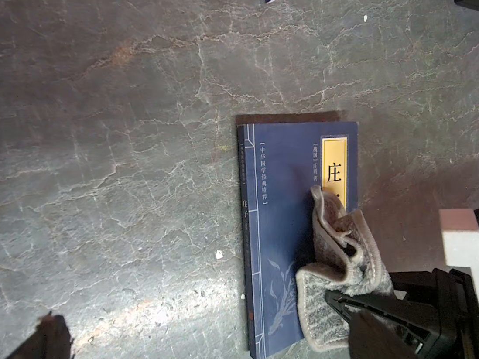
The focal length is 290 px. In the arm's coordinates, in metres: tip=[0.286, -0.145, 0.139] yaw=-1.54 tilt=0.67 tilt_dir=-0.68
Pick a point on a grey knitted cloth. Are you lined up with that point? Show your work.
Grey knitted cloth: at (348, 267)
Going straight down, the gripper lands at: (127, 241)
Gap right in the image: about 0.158 m
Gap up in the image: about -0.024 m
Image right, in the arm's axes = (cos(yaw), sin(yaw)) = (cos(-1.54), sin(-1.54)) = (0.031, -1.000)
Image up, in the arm's axes = (-sin(yaw), cos(yaw)) = (1.000, 0.031)
Move = gap right * image right + gap up * image up = 0.158 * (0.031, -1.000) + (-0.024) * (1.000, 0.031) = (-0.019, -0.159) m
New position = tip + move = (0.286, -0.145) + (-0.019, -0.159) = (0.267, -0.304) m
Length of the move = sqrt((-0.019)^2 + (-0.159)^2) = 0.160 m
Lined up (within 0.02 m)? 0.160 >= 0.02, so no
